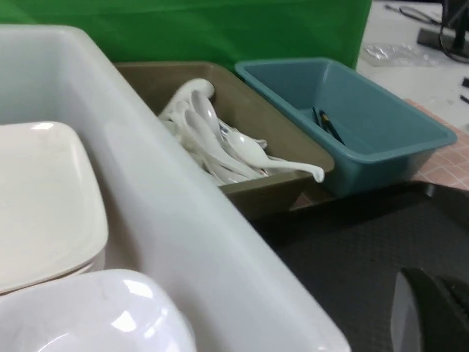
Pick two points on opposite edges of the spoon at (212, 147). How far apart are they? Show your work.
True size ≈ 9.7 cm
Endpoints: (181, 116), (240, 174)
Size in the image = √((240 - 181)² + (174 - 116)²) = 83 px
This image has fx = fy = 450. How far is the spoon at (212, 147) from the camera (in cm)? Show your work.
Depth = focal length × true size / size in the image = 450 × 9.7 / 83 = 52.6 cm
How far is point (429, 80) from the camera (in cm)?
123.1
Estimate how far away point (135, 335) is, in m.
0.318
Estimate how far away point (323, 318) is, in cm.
26.5
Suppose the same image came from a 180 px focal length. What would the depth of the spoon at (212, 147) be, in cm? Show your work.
Depth = focal length × true size / size in the image = 180 × 9.7 / 83 = 21.0 cm
